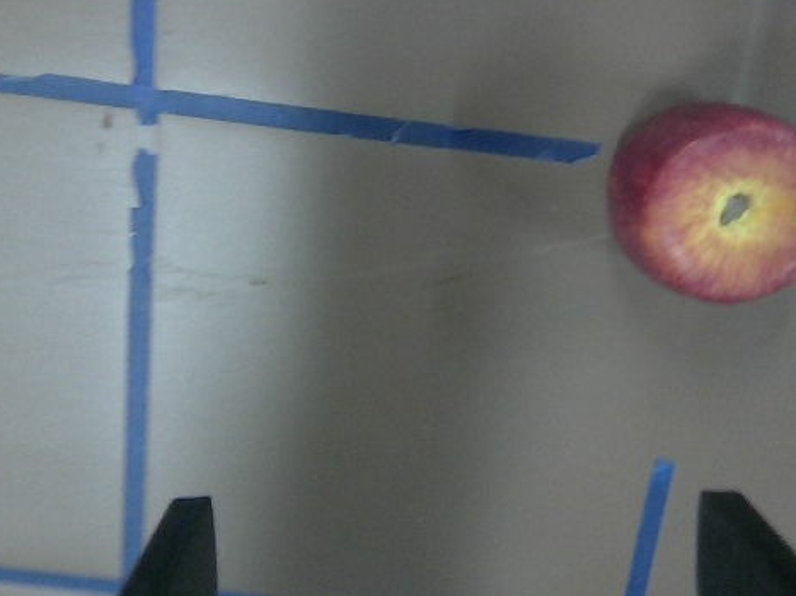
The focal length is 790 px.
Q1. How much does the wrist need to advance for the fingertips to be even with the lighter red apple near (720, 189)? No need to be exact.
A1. Roughly 11cm.

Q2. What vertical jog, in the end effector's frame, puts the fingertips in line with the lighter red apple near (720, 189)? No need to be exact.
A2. Up: 6cm.

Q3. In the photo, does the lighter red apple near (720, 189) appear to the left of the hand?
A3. no

